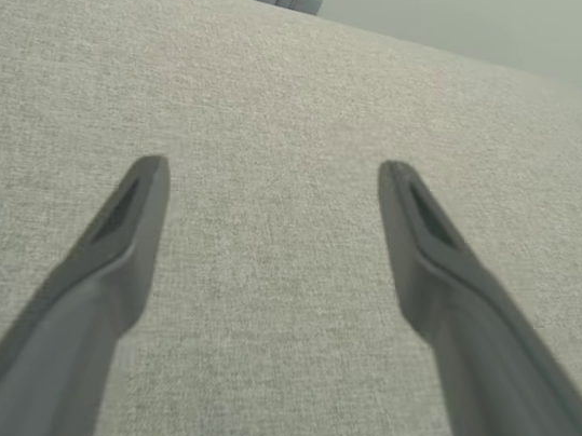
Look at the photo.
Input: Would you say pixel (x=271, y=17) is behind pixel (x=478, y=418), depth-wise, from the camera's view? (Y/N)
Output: Y
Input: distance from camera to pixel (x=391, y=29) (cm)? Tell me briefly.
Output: Roughly 83.4 centimetres.
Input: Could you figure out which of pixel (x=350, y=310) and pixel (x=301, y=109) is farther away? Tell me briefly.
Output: I'd go with pixel (x=301, y=109).
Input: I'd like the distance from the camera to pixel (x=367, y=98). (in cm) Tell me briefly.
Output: 32.1 centimetres from the camera.
